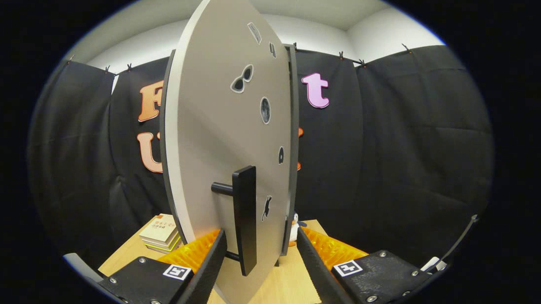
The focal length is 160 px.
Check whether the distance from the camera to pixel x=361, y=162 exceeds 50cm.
Yep.

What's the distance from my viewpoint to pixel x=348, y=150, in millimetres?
Roughly 1008mm.

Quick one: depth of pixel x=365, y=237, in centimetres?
Depth: 94.9cm.

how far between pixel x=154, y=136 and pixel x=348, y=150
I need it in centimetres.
125.1cm or so.

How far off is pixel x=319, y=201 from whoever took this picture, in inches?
39.8in.

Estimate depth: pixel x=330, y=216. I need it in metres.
1.031m or so.

